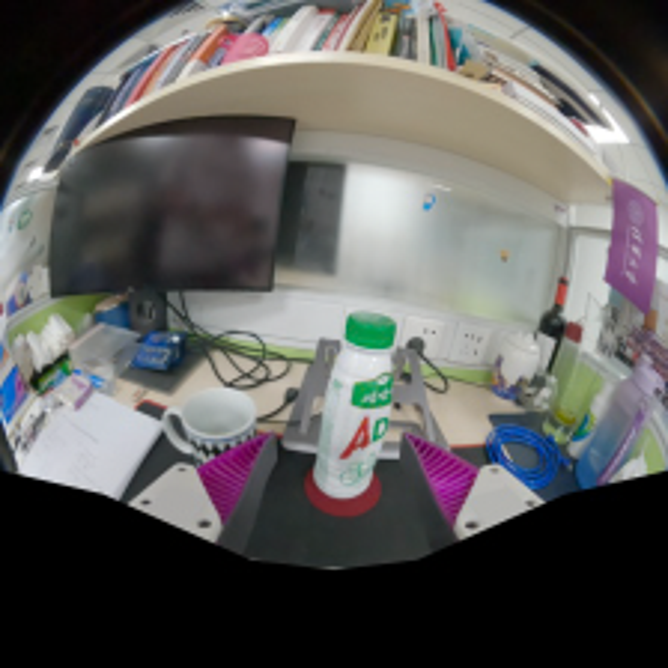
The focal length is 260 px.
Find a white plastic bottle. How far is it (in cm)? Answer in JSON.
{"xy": [359, 401], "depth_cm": 17.5}
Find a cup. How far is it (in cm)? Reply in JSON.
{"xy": [213, 421], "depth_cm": 25.6}
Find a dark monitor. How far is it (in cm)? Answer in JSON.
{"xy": [192, 204], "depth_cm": 35.5}
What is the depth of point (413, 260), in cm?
48.6
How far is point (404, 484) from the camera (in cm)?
26.8
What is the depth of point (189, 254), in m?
0.389
